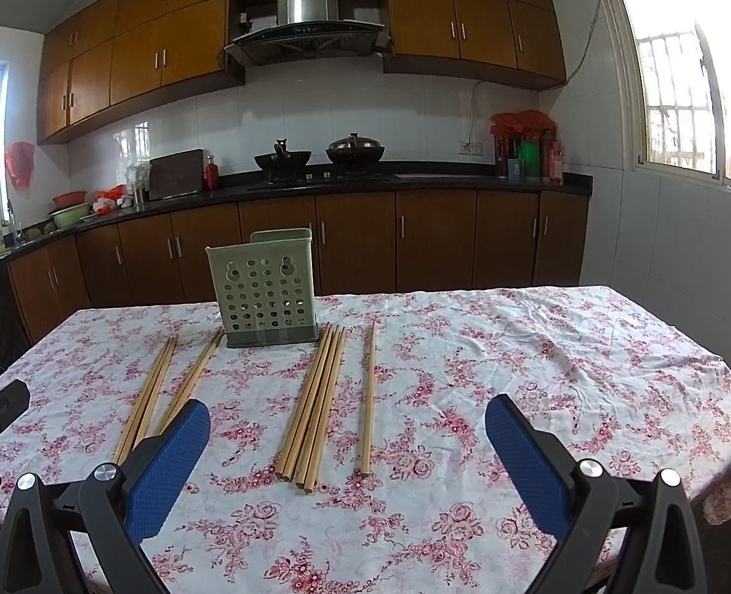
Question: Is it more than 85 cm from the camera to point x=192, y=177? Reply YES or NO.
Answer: YES.

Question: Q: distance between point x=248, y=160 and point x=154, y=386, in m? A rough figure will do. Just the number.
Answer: 1.96

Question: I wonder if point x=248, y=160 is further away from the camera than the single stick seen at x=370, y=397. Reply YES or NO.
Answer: YES.

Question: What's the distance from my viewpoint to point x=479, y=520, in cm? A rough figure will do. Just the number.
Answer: 20

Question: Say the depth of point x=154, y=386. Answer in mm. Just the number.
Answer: 340

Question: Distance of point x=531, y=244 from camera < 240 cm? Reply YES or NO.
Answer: YES.

